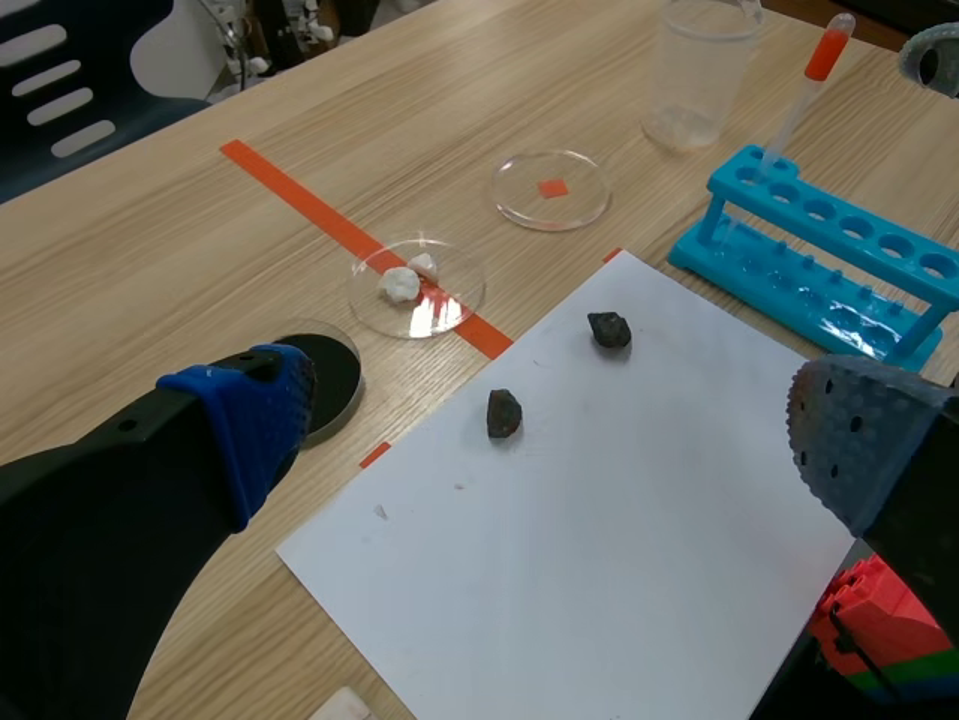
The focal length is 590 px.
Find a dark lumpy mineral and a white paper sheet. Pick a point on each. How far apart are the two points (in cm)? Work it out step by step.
Dark lumpy mineral: at (504, 411), depth ≈ 32.2 cm
White paper sheet: at (631, 561), depth ≈ 29.0 cm
Gap in the image plane ≈ 9.5 cm
Depth gap = 32.2 - 29.0 = 3.2 cm
Straight-line distance = √(gap in the image plane² + depth gap²) = √(9.5² + 3.2²) = 10.0 cm
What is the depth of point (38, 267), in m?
0.412
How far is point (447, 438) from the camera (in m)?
0.330
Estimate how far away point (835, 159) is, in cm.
47.7
